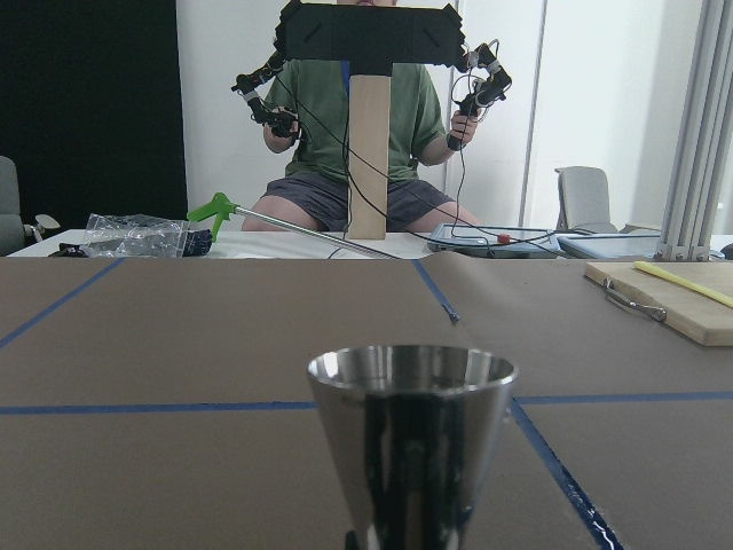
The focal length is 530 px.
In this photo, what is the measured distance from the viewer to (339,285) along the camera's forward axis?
63.6 cm

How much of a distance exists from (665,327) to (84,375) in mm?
525

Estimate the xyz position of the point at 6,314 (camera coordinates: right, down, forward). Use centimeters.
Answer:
(-35.4, 3.6, 52.0)

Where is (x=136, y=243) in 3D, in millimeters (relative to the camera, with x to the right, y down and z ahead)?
(-420, -63, 972)

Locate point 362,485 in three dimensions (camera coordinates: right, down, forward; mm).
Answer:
(-1, 62, 161)

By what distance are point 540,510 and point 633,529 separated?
0.044 metres

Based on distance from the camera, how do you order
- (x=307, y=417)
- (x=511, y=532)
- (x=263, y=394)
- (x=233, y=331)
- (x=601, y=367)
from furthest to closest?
(x=233, y=331) > (x=601, y=367) > (x=263, y=394) > (x=307, y=417) > (x=511, y=532)

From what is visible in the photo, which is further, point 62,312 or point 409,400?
point 62,312

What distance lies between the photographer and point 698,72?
705 millimetres

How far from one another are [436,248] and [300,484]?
0.996 meters

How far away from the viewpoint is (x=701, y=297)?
0.567 metres

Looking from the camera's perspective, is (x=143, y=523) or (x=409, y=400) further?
(x=143, y=523)

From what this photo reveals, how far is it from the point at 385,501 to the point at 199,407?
9.37 inches

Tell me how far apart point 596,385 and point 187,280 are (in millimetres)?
464

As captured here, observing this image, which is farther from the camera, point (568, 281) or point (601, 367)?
point (568, 281)

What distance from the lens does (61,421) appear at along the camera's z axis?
1.122ft

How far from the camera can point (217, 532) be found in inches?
10.00

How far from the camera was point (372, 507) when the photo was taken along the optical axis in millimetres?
160

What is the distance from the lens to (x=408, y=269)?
0.710 meters

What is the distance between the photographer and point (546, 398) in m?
0.385

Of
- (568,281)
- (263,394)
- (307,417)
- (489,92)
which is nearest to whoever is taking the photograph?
(307,417)

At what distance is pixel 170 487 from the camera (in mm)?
284

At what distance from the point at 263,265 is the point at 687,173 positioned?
597 mm
